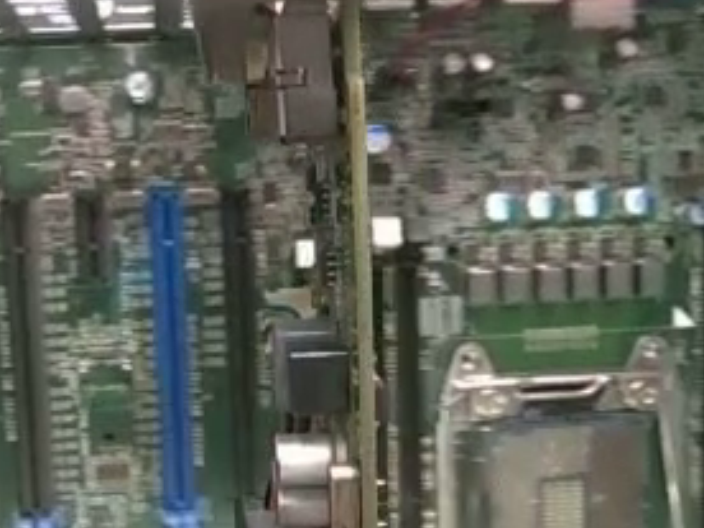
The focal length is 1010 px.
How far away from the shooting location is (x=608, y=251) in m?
0.31

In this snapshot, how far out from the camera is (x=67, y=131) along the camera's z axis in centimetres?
27.9

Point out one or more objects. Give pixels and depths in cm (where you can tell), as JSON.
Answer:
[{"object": "gpu", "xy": [337, 406]}, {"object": "motherboard", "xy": [67, 406], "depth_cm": 28.0}, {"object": "processor socket", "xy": [567, 506], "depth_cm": 30.6}]

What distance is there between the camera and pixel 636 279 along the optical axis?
0.31 metres

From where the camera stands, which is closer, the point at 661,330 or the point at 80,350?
the point at 80,350

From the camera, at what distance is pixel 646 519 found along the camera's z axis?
1.021 ft

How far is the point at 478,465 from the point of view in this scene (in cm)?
30.1

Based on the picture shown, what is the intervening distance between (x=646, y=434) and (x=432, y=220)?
0.303 feet

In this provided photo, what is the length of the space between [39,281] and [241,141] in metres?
0.07

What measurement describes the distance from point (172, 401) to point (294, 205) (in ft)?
0.22

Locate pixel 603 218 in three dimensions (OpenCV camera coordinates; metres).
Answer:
(0.073, -0.013, 0.307)

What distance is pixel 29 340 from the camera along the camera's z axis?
0.909ft

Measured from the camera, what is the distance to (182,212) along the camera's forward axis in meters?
0.28

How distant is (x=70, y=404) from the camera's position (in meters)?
0.28

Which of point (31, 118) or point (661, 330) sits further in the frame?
point (661, 330)

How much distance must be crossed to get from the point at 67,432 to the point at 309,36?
0.628 feet

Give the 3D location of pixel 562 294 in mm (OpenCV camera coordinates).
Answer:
(61, 9, 303)
